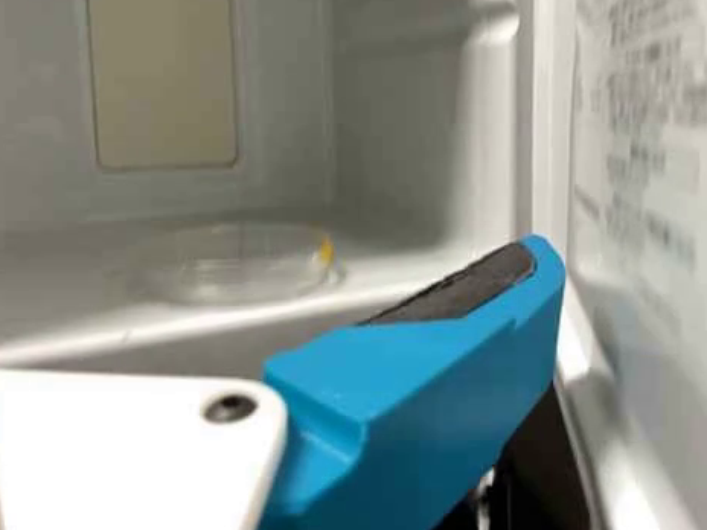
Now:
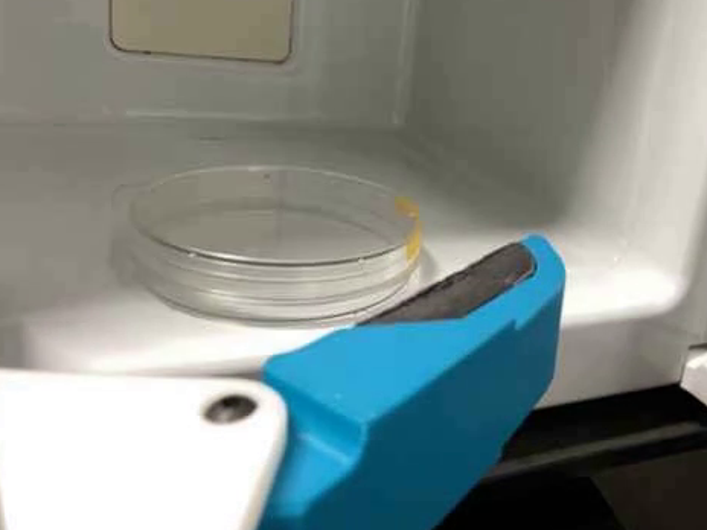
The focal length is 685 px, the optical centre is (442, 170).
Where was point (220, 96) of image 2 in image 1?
[185, 195]
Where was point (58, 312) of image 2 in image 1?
[100, 321]
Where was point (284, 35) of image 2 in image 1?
[231, 142]
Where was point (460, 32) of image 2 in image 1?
[364, 123]
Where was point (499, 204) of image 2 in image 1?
[399, 240]
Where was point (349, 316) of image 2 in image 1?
[286, 303]
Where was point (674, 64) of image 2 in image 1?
[483, 124]
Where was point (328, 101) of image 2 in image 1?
[271, 188]
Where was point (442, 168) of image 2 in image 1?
[361, 224]
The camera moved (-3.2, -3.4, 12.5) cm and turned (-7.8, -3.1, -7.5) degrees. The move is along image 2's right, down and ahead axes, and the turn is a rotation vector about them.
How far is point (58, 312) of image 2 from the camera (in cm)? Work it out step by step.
Match in image 1: (100, 321)
Lens distortion: small
Without the rotation = (100, 321) rotated by (7.8, 3.1, 7.5) degrees = (140, 182)
Parallax in y = 182 - 312 = -130 px
Pixels from centre = 182 - 170 = 12 px
Depth = (focal length · move down - pixels from centre · move ahead) / parallax = (685 · (-3.4) - 12 · 12.5) / (-130) = (-2329 - 150) / (-130) = -2479 / (-130) = 19.1 cm
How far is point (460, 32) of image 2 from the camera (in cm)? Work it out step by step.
Match in image 1: (364, 123)
Lens distortion: small
Without the rotation = (364, 123) rotated by (7.8, 3.1, 7.5) degrees = (413, 21)
Parallax in x = 413 - 460 = -47 px
Pixels from centre = 413 - 442 = -29 px
Depth = (focal length · move right - pixels from centre · move ahead) / parallax = (685 · (-3.2) - (-29) · 12.5) / (-47) = (-2192 - (-362.5)) / (-47) = -1829.5 / (-47) = 38.9 cm
